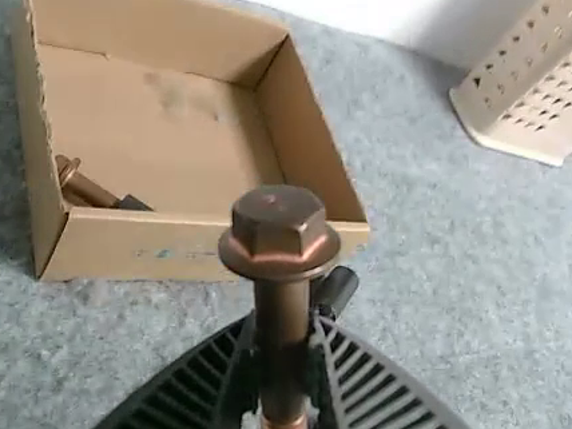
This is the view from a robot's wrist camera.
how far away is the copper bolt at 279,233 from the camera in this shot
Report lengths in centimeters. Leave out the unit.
10.1
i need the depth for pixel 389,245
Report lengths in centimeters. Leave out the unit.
40.2
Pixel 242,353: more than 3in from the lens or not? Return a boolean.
true
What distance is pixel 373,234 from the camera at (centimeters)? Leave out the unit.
40.0
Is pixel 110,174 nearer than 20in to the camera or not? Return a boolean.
true
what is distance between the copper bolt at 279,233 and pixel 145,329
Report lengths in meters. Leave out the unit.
0.186
